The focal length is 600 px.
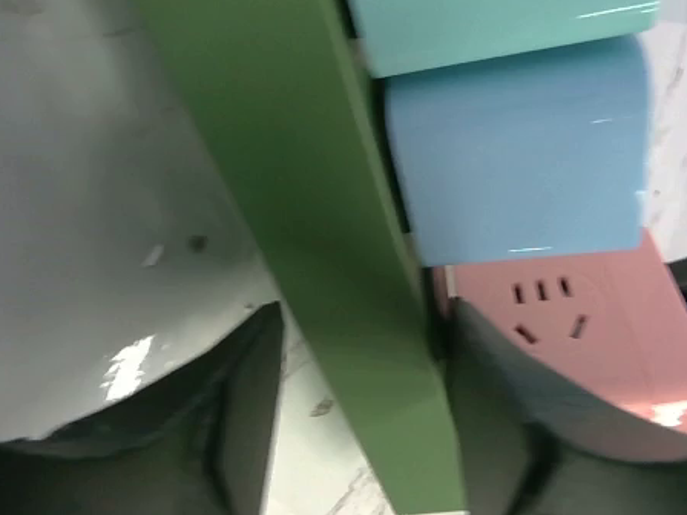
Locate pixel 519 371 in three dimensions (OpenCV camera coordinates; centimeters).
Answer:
(2.9, 1.9, 9.8)

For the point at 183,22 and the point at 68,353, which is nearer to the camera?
the point at 183,22

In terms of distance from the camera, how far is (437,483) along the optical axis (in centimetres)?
18.0

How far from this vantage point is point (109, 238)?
0.414 feet

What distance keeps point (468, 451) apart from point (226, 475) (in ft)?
0.16

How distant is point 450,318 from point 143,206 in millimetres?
74

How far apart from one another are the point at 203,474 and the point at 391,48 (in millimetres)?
67

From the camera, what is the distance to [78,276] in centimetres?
12.4

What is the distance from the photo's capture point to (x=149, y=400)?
8.9 cm

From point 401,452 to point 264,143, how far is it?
4.14 inches

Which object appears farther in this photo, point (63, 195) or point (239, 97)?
point (63, 195)

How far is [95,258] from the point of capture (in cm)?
12.5

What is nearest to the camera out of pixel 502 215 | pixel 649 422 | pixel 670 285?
pixel 649 422

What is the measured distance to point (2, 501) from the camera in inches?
1.69

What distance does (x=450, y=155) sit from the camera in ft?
0.34

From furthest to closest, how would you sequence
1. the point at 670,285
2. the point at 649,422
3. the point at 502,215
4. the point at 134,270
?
the point at 670,285, the point at 134,270, the point at 502,215, the point at 649,422

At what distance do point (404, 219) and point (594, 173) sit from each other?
3.6 cm

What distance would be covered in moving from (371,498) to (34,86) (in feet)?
0.69

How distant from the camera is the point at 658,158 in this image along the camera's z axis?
441mm

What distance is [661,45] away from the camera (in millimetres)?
364

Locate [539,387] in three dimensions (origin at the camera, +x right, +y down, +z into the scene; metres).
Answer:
(0.030, 0.020, 0.091)

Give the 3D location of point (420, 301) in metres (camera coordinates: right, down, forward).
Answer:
(0.016, 0.009, 0.127)

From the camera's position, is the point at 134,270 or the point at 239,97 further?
the point at 134,270
